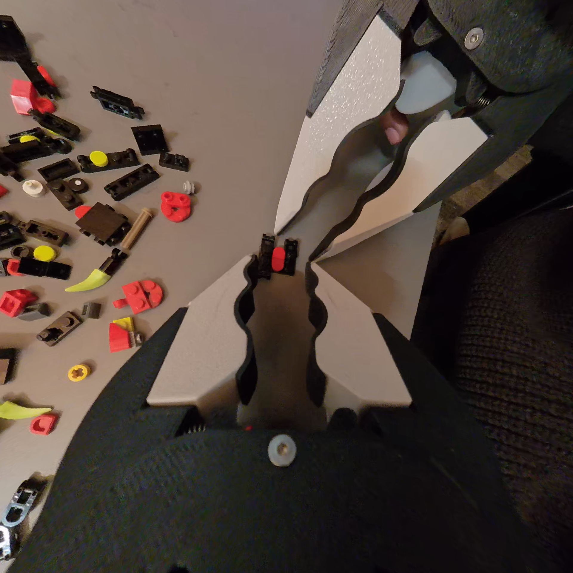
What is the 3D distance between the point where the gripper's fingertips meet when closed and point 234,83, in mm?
140

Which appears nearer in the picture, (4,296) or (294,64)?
(4,296)

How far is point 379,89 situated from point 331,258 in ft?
0.309

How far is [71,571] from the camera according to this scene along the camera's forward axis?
0.036 metres

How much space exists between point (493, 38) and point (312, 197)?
0.353ft

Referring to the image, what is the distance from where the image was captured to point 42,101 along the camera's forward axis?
13.3cm

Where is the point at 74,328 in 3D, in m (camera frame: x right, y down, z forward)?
(-0.106, 0.021, 0.120)

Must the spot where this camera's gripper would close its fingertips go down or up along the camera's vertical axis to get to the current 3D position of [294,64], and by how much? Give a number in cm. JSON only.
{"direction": "up", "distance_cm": 16.4}

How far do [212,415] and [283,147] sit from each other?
0.178 meters

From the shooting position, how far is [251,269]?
0.128 metres

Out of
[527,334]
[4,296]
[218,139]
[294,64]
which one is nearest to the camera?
[4,296]

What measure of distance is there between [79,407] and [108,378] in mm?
16

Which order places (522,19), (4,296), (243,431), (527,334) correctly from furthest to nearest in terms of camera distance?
(527,334), (4,296), (522,19), (243,431)

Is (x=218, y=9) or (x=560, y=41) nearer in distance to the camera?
(x=560, y=41)

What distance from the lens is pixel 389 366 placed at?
0.240 ft

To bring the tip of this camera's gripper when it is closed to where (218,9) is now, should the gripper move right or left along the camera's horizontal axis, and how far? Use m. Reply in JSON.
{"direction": "left", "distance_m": 0.051}

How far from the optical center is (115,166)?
0.457 feet

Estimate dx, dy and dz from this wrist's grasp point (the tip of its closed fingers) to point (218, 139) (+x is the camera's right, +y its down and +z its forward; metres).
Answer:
(-0.046, -0.085, 0.010)

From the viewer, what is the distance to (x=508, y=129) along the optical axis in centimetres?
10.3

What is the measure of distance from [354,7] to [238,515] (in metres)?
0.157

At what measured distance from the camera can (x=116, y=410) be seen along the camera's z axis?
0.061 metres

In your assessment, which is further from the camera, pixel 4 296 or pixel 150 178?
pixel 150 178

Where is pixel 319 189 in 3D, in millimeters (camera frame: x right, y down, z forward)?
(24, -72, 178)

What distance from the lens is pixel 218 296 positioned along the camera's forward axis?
3.98 inches

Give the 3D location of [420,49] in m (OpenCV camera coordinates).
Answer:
(0.055, -0.097, 0.099)

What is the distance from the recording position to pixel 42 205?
126 millimetres

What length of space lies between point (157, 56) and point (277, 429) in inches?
9.88
